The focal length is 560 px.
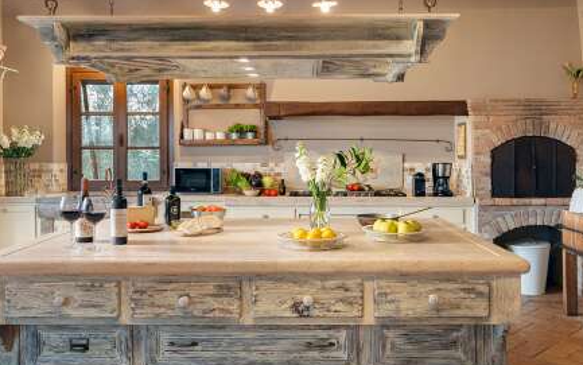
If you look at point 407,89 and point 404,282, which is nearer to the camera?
point 404,282

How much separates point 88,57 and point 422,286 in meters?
1.87

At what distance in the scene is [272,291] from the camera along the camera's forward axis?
2.46m

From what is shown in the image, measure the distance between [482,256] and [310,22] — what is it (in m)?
1.31

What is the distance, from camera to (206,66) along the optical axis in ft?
9.40

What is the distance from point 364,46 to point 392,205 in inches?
130

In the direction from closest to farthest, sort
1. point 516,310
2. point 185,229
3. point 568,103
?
point 516,310
point 185,229
point 568,103

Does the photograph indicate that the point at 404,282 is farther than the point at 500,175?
No

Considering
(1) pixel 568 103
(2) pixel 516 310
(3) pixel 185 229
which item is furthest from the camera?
(1) pixel 568 103

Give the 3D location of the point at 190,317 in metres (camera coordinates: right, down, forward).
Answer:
(-0.44, 0.58, 2.46)

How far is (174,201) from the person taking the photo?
3.44m

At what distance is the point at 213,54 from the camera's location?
261cm

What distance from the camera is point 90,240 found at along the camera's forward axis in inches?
109

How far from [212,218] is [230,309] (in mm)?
835

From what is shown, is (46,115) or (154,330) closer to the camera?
(154,330)

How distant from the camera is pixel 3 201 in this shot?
18.7 ft

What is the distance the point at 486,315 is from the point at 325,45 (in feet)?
4.59

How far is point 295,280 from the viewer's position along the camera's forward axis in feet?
8.07

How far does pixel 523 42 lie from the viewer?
19.7 feet

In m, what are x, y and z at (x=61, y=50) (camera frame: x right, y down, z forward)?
(-1.08, -0.62, 2.59)

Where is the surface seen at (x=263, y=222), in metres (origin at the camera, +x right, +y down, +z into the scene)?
(-0.18, 0.26, 3.63)

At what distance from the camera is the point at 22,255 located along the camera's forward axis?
2593mm

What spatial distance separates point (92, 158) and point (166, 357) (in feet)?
14.6
